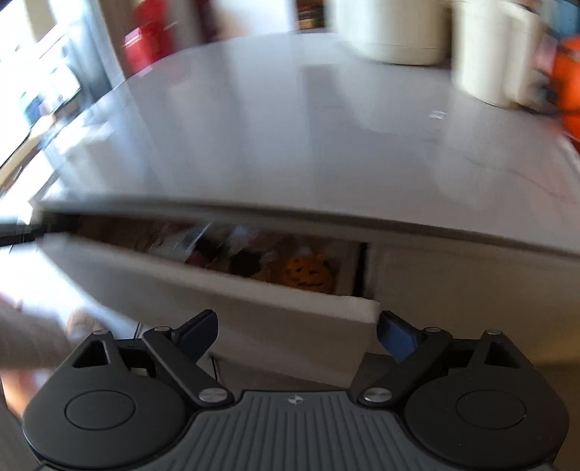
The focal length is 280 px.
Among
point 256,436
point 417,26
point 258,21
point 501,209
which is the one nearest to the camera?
point 256,436

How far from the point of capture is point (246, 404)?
0.171 feet

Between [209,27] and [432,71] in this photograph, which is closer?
[432,71]

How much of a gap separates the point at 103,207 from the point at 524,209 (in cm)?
29.4

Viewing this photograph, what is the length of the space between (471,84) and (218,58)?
0.400m

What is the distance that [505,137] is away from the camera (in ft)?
0.537

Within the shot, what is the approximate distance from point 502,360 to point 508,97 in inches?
10.70

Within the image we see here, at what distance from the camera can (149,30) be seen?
41.68 inches

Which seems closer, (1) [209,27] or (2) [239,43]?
(2) [239,43]

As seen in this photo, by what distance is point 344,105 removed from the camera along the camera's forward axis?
8.27 inches

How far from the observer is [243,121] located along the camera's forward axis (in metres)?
0.214

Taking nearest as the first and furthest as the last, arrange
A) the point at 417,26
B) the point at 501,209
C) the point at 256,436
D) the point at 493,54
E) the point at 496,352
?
the point at 256,436 < the point at 496,352 < the point at 501,209 < the point at 493,54 < the point at 417,26

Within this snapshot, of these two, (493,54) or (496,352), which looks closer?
(496,352)

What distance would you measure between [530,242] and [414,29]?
28.5cm

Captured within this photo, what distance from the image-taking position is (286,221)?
0.480ft

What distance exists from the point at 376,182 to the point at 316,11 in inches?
66.42

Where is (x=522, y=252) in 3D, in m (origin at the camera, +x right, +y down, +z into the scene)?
(0.125, 0.007, 0.112)

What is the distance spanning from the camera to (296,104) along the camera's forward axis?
8.74 inches

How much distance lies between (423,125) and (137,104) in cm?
36.7

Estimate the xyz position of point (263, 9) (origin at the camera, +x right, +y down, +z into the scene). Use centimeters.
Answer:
(-16.2, -129.4, 120.3)

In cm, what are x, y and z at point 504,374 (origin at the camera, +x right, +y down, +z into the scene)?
(5.6, 3.6, 5.0)

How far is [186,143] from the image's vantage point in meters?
0.205

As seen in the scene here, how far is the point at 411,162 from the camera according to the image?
0.502ft
